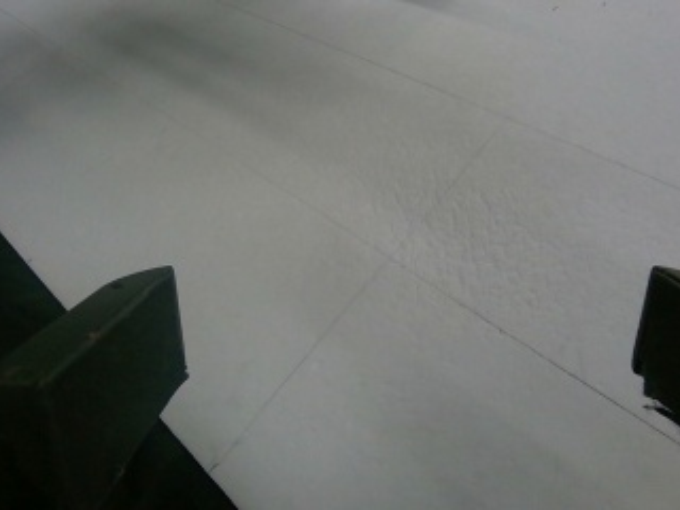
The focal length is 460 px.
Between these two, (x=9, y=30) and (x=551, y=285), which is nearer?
(x=551, y=285)

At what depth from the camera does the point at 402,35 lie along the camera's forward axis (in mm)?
265

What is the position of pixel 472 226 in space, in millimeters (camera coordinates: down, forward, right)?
(-12, 197, 58)

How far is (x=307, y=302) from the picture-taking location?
19.9cm

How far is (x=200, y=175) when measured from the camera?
0.814 feet

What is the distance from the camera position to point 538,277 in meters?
0.179

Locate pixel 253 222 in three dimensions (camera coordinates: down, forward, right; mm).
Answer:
(-16, 225, -41)

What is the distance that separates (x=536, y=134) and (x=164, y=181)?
191 millimetres

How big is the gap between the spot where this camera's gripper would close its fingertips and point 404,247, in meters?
0.090

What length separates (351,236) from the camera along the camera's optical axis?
0.684 feet

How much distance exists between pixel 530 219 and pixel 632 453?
0.094 metres

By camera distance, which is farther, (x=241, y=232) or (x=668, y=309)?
(x=241, y=232)

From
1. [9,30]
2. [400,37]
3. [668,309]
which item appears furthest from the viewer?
[9,30]

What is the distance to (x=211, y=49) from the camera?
29.9 cm

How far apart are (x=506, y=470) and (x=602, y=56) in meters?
0.202

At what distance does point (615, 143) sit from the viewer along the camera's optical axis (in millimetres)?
199

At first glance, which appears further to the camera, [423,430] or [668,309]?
[423,430]

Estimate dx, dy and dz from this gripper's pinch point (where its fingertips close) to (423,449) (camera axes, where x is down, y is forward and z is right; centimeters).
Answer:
(6.2, 4.9, 1.5)

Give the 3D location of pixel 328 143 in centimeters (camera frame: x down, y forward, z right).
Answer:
(-5.7, 23.8, -0.6)

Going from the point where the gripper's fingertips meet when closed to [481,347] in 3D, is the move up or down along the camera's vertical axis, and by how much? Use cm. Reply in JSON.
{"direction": "down", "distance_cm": 2.9}

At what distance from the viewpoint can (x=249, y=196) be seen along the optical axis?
0.766ft

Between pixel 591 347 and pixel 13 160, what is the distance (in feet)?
1.081

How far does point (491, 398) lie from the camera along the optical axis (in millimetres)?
163

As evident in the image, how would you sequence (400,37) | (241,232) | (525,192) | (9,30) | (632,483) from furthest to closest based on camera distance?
(9,30) → (400,37) → (241,232) → (525,192) → (632,483)

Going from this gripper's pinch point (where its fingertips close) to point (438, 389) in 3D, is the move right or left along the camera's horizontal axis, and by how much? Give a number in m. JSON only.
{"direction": "right", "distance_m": 0.022}

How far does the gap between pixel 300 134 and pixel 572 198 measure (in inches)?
5.39
